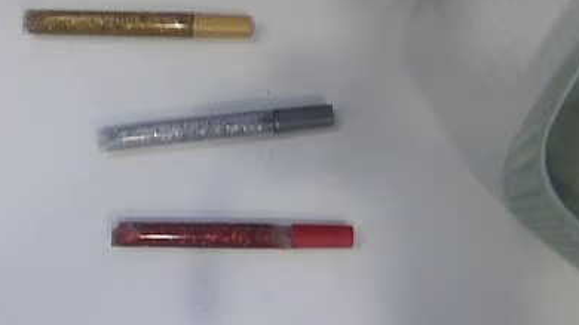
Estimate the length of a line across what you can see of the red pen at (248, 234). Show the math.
Actual size ≈ 13.2 cm
Edge pixels: (112, 232), (355, 236)
Size in pixels = √((355 − 112)² + (236 − 232)²) = 243 px
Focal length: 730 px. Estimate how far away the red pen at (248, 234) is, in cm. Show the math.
Distance = focal length × actual size ÷ size in pixels = 730 × 13.2 ÷ 243 = 39.7 cm
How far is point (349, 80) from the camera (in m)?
0.406
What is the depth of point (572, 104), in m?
0.350
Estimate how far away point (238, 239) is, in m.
0.391
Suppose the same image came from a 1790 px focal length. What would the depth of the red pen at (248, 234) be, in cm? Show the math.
Distance = focal length × actual size ÷ size in pixels = 1790 × 13.2 ÷ 243 = 97.2 cm
